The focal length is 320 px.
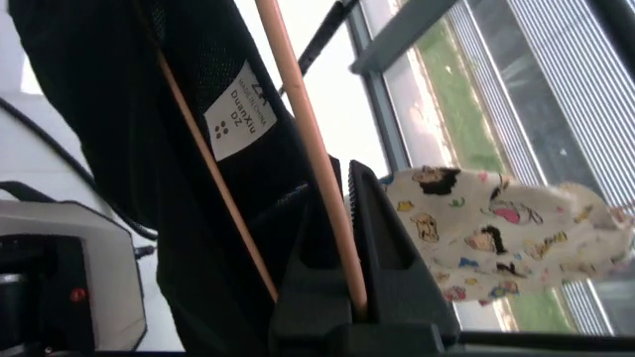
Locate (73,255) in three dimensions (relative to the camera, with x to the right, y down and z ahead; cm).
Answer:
(-59.0, 19.3, 76.6)

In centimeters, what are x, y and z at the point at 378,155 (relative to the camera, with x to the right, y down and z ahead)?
(33.9, -11.7, 179.1)

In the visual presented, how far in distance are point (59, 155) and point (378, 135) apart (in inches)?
57.18

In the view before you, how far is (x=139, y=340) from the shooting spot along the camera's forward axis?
80.8 cm

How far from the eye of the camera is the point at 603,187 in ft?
3.474

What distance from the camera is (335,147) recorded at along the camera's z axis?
1683 mm

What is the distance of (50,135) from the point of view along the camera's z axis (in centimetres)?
105.5

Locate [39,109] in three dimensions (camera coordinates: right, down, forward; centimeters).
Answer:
(-93.9, -22.3, 106.7)

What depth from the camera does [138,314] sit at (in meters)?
0.823

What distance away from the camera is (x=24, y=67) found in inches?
42.16

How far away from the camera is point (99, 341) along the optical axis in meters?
0.762

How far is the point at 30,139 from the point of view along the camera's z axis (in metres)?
1.028

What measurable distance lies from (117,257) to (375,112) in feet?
4.884

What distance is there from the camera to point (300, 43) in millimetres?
1823
